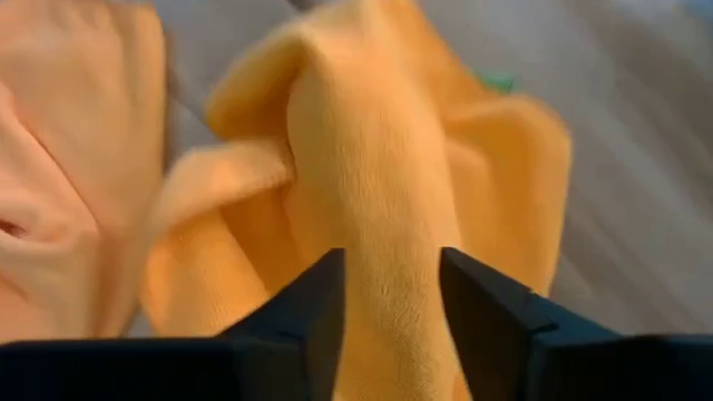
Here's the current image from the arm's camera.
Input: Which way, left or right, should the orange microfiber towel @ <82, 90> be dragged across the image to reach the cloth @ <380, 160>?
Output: right
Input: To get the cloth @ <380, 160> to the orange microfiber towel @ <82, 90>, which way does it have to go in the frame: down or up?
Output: up
